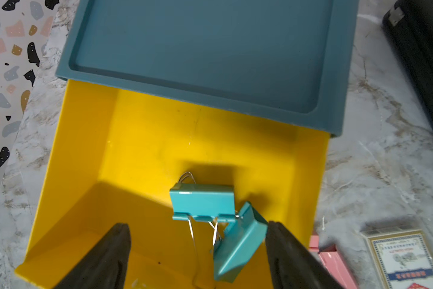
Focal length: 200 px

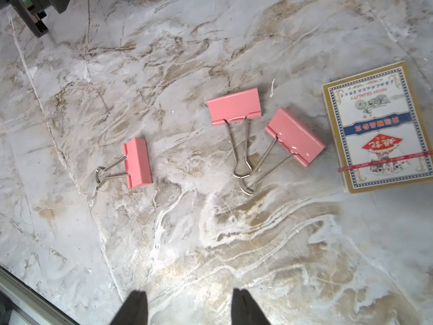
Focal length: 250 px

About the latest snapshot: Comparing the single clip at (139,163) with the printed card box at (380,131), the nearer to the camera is the printed card box.
